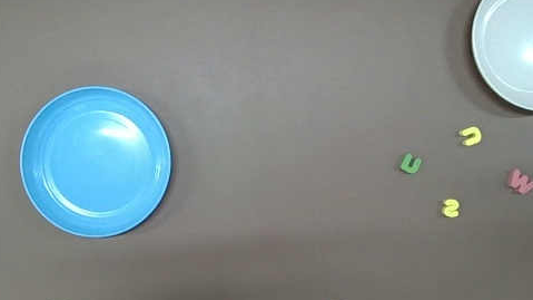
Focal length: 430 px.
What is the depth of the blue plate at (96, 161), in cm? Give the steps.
Real size ≈ 19.8 cm
Edges: (42, 108), (149, 215)
Size in the image = √((149 - 42)² + (215 - 108)²) = 151 px
Depth = focal length × real size / size in the image = 430 × 19.8 / 151 = 56.4 cm
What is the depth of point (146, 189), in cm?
57.9
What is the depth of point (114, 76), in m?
0.59
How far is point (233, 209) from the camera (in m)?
0.59
